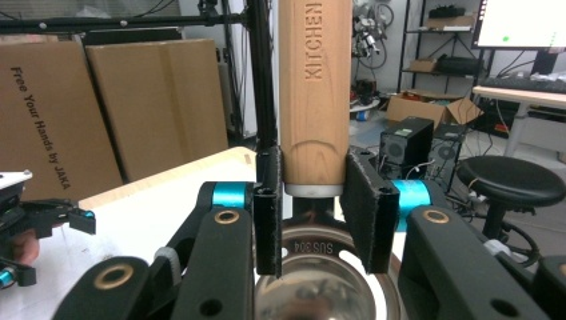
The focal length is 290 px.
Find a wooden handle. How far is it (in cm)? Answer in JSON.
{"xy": [315, 20], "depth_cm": 9.1}
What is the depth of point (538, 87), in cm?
122.7
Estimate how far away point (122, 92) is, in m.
1.689
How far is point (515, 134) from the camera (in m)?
1.513
